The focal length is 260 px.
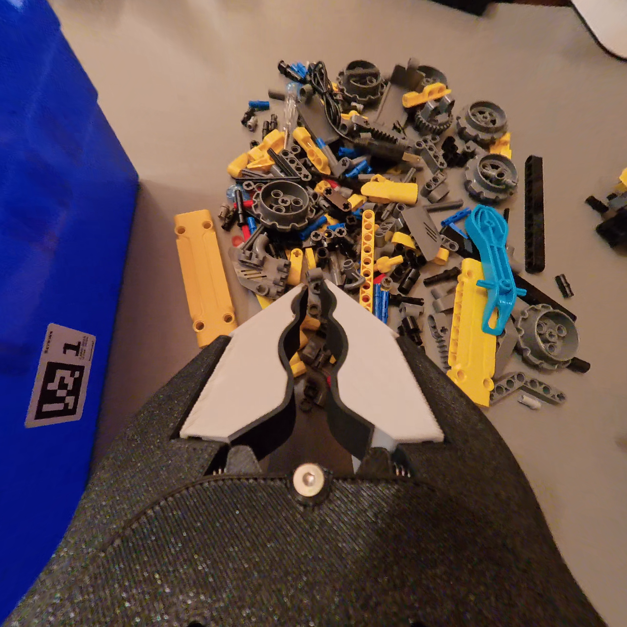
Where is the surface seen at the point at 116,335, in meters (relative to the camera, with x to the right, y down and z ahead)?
(-0.114, 0.013, 0.152)

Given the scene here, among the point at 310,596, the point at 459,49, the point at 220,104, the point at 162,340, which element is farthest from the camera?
the point at 459,49

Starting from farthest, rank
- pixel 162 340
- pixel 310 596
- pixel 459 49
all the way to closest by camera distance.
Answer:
pixel 459 49 > pixel 162 340 > pixel 310 596

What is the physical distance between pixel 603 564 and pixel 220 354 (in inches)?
8.75

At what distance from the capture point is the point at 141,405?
0.143m

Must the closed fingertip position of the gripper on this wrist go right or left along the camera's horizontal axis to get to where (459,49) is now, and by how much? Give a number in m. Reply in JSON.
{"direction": "right", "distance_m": 0.139}

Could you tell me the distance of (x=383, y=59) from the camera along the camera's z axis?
0.780 feet

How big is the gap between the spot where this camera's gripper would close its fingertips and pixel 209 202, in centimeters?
10.0

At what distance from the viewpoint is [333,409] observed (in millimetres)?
72

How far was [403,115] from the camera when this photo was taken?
8.29 inches

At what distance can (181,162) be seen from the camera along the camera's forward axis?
7.46 inches

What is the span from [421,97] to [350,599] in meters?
0.274

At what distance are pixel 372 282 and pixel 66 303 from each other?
15.1 cm

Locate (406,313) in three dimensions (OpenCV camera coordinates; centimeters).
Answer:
(5.4, 0.0, 15.3)

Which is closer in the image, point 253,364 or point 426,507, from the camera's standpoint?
point 426,507

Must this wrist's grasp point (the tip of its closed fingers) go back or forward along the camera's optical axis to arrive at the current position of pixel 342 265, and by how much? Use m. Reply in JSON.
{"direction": "forward", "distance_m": 0.021}

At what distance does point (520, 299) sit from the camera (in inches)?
6.99

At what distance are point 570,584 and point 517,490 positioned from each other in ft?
0.045

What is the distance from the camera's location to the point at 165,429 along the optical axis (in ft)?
0.214

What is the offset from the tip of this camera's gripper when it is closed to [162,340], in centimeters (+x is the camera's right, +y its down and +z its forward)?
(-8.8, 3.0, 0.1)

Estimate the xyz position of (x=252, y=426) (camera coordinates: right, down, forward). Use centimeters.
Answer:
(-1.5, 2.8, 6.6)

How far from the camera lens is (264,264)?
156mm

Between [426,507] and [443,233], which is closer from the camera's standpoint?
[426,507]

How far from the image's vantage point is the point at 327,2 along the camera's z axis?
0.254 meters

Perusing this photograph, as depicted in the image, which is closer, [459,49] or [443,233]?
[443,233]

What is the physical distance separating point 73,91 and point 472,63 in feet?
1.032

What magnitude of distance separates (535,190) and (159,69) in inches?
12.18
